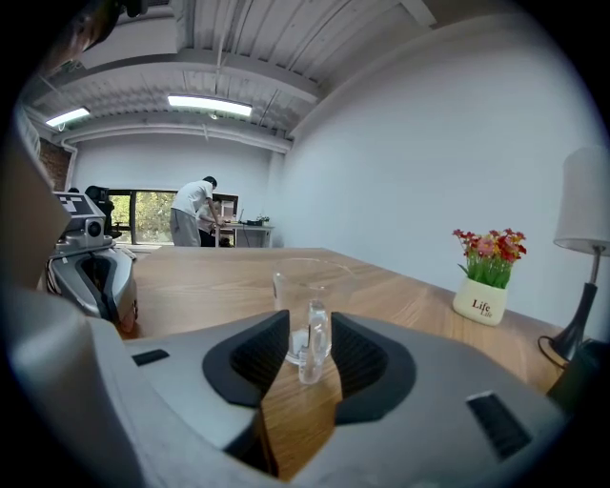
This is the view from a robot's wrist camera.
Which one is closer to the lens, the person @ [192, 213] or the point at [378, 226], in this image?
point at [378, 226]
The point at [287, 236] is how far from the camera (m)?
2.67
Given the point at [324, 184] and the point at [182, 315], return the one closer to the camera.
point at [182, 315]
